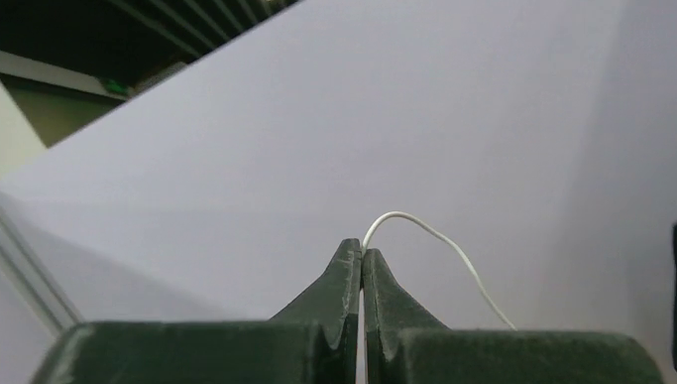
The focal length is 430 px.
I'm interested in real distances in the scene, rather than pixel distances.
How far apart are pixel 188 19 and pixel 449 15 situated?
9.742 ft

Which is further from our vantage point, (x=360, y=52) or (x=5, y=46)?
(x=5, y=46)

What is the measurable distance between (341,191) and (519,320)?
1.206 feet

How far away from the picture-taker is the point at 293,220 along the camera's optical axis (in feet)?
2.18

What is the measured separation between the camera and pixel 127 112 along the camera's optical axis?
0.64 meters

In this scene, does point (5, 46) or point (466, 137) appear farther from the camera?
point (5, 46)

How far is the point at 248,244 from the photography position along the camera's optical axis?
0.67 metres

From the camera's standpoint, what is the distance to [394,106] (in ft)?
2.13

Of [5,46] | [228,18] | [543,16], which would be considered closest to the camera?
[543,16]

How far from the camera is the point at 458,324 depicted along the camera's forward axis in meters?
0.69

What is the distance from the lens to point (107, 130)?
64.4 cm

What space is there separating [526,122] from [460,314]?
1.064 feet

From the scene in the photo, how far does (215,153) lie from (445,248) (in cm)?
38.3

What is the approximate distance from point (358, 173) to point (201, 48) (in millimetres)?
3376

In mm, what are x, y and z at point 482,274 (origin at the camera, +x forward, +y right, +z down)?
(679, 234, 134)

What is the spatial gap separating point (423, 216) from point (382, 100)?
0.624 feet

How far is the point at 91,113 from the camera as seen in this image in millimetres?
3001

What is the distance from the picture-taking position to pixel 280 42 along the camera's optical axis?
636 mm

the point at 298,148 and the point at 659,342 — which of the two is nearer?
the point at 298,148

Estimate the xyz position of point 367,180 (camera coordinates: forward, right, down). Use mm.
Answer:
(660, 45, -18)

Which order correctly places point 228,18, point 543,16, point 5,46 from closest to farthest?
1. point 543,16
2. point 5,46
3. point 228,18

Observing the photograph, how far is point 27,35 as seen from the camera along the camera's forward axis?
2.46 m

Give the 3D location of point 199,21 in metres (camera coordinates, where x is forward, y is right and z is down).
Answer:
(3.270, -1.029, -1.269)
